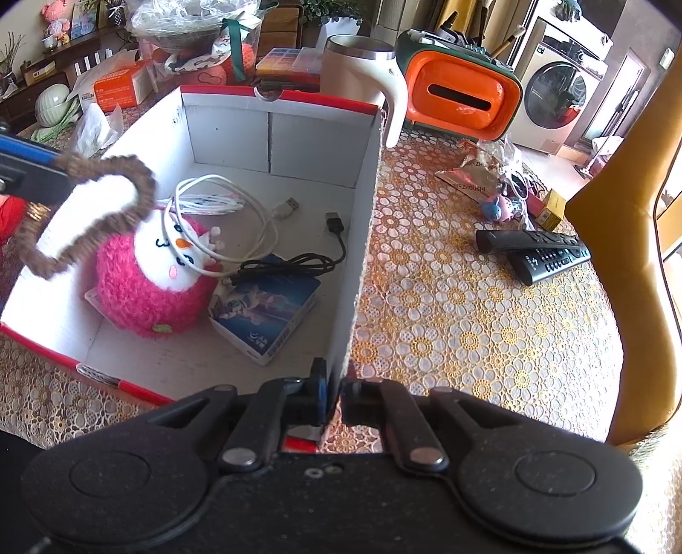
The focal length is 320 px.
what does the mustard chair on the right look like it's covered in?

It looks like smooth leather or faux leather.

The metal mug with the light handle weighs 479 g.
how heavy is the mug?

479 g

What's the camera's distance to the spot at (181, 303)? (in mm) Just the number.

195

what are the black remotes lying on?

The table with the patterned tablecloth

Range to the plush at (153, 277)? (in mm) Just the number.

181

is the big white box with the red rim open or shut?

It's open at the top.

